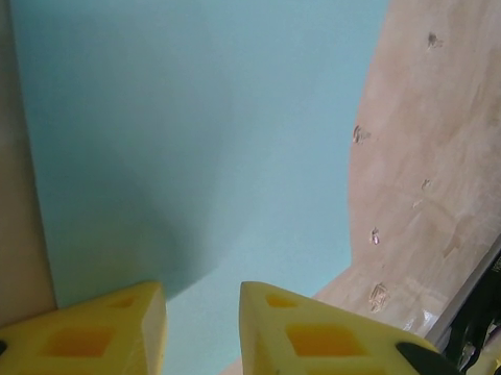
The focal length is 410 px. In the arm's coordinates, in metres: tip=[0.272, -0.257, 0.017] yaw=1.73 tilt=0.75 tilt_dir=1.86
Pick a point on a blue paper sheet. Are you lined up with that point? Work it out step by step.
Blue paper sheet: pixel (196, 34)
Going straight down, the gripper lands at: (183, 287)
Offset right in the image ≈ 0.004 m
Offset up in the image ≈ 0.058 m
Image right, in the arm's axes = (cos(yaw), sin(yaw)) = (cos(1.73), sin(1.73)) = (-0.159, 0.987)
Image up, in the arm's axes = (-sin(yaw), cos(yaw)) = (-0.987, -0.159)
Move = offset right × image right + offset up × image up = 0.004 × (-0.159, 0.987) + 0.058 × (-0.987, -0.159) = (-0.058, -0.005) m
Goal = tip + move = (0.272, -0.257) + (-0.058, -0.005) = (0.214, -0.262) m
Length of the move = √((-0.058)² + (-0.005)²) = 0.058 m
Lined up (within 0.02 m)? 0.058 ≥ 0.02, so no
